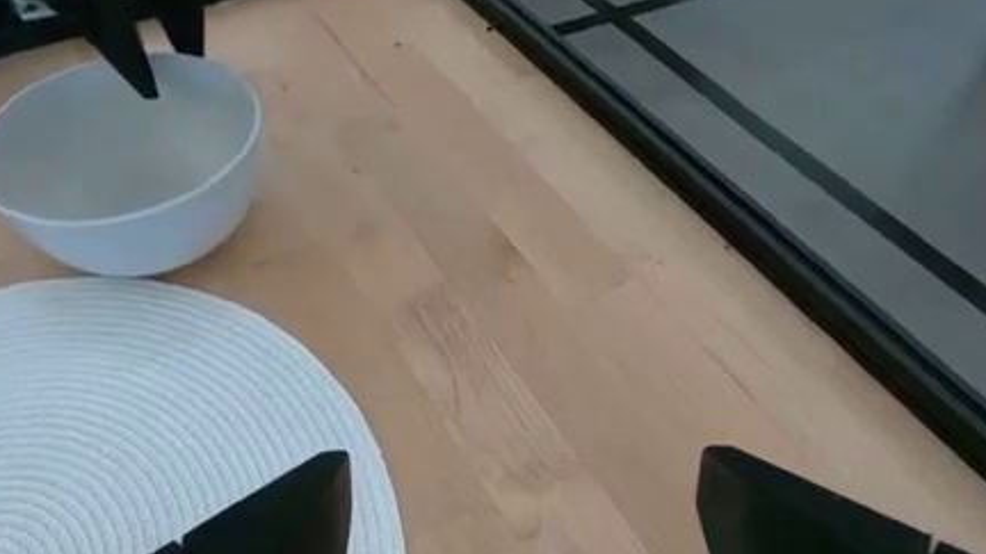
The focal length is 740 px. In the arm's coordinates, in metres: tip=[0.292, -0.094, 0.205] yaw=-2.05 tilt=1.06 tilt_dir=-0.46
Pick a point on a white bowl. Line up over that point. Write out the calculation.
White bowl: pixel (115, 172)
Going straight down, the gripper lands: below the picture
Error right in the picture ~ -0.217 m
Error up in the picture ~ 0.309 m
Picture right, in the arm's axes = (cos(yaw), sin(yaw)) = (cos(-2.05), sin(-2.05)) = (-0.461, -0.887)
Picture up, in the arm's axes = (-sin(yaw), cos(yaw)) = (0.887, -0.461)
Move = error right * picture right + error up * picture up = -0.217 * (-0.461, -0.887) + 0.309 * (0.887, -0.461) = (0.374, 0.050) m
Goal = tip + move = (0.292, -0.094) + (0.374, 0.050) = (0.666, -0.044) m
Distance to move = sqrt(0.374**2 + 0.050**2) = 0.377 m
Lined up to begin with (within 0.02 m)? 0.377 >= 0.02, so no
